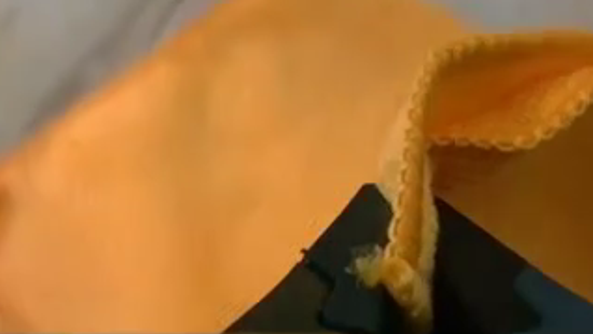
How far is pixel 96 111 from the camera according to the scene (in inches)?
8.52

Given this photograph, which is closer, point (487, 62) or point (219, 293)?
point (487, 62)

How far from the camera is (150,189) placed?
0.20 metres

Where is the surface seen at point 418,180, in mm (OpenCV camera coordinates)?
(18, 2, 89)

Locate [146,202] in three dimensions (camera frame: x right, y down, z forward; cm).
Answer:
(-4.8, 1.1, 20.0)

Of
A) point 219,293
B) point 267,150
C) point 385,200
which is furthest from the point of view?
point 267,150

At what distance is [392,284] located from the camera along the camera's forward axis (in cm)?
7.1

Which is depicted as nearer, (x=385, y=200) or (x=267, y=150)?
(x=385, y=200)

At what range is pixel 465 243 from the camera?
0.262ft

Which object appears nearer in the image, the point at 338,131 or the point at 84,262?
the point at 84,262

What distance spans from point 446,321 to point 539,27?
211 millimetres

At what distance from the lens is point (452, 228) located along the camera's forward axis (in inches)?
3.34

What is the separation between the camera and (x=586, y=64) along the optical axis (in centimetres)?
11.5

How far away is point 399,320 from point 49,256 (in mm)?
146

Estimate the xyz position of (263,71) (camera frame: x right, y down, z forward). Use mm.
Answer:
(-12, -36, 229)

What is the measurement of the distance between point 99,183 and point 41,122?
3.3 centimetres

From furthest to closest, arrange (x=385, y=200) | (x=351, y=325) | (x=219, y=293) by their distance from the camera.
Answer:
(x=219, y=293) → (x=385, y=200) → (x=351, y=325)

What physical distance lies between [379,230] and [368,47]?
0.16 metres

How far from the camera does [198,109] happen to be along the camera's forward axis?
0.22 m

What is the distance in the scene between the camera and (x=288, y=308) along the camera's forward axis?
2.55 inches

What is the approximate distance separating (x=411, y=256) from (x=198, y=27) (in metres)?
0.18

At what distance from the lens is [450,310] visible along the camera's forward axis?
72mm

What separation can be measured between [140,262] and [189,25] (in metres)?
0.10
